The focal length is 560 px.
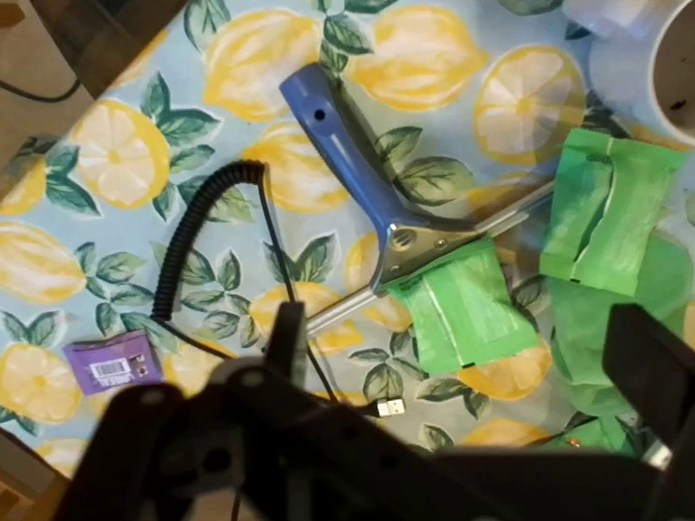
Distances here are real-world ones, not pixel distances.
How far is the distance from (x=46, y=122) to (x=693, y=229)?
1.248 meters

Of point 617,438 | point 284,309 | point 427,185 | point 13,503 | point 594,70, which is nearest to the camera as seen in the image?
point 284,309

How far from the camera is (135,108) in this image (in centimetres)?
40.5

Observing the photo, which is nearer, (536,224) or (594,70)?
(594,70)

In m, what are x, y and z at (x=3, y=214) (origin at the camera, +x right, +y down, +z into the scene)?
(-0.271, -0.036, 0.447)

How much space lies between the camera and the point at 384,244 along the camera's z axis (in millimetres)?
387

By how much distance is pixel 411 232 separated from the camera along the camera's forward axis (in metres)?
0.384

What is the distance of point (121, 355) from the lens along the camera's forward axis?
1.534 ft

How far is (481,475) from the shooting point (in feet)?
0.296

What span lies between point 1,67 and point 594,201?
4.126 feet

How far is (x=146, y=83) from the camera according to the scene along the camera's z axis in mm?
398

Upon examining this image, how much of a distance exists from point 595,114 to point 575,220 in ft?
0.244

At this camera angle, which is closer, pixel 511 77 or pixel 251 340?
pixel 511 77

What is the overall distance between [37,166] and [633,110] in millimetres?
413

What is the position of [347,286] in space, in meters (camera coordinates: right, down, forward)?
(0.000, 0.020, 0.435)

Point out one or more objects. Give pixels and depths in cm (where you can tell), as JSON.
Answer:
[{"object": "squeegee", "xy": [352, 156], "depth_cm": 36.9}, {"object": "green packet", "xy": [611, 210], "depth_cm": 36.7}, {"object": "cable", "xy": [174, 244]}, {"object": "green rag", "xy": [582, 332], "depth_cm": 39.3}, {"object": "plug", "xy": [389, 408], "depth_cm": 46.1}, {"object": "purple packet", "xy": [115, 363], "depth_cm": 46.9}]

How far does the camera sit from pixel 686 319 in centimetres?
41.7

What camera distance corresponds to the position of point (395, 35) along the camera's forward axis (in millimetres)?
369
